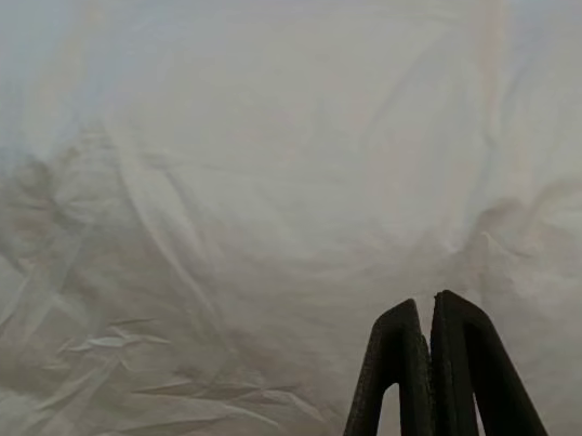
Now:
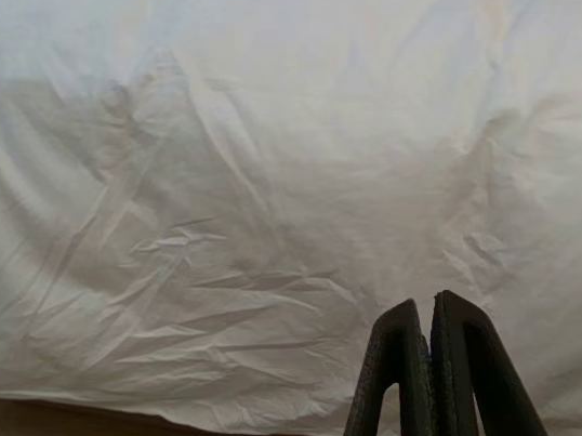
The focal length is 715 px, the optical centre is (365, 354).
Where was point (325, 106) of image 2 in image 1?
[284, 190]
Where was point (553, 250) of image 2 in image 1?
[560, 367]
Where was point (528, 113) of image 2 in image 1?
[531, 201]
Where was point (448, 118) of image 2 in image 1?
[434, 207]
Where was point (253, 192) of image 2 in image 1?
[199, 291]
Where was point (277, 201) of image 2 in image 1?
[227, 304]
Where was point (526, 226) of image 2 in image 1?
[528, 338]
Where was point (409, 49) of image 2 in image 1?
[387, 118]
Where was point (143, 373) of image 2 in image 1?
out of view
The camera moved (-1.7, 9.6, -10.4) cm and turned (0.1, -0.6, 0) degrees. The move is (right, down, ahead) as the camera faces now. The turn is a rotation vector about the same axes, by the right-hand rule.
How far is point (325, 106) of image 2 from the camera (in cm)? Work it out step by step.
Same point in image 1: (284, 190)
Lens distortion: small
Without the rotation = (284, 190) rotated by (-0.1, 0.6, 0) degrees = (292, 191)
Shift in y = 191 − 106 = 85 px
Pixels from centre = 191 − 354 = -163 px
Depth = (focal length × move down − pixels from centre × move ahead) / shift = (715 × 9.6 − (-163) × (-10.4)) / 85 = (6864 − 1695.2) / 85 = 5168.8 / 85 = 60.8 cm
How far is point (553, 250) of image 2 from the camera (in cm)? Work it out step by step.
Same point in image 1: (560, 367)
Lens distortion: small
Without the rotation = (560, 367) rotated by (-0.1, 0.6, 0) degrees = (568, 368)
Shift in y = 368 − 250 = 118 px
Pixels from centre = 368 − 354 = 14 px
Depth = (focal length × move down − pixels from centre × move ahead) / shift = (715 × 9.6 − 14 × (-10.4)) / 118 = (6864 − (-145.6)) / 118 = 7009.6 / 118 = 59.4 cm
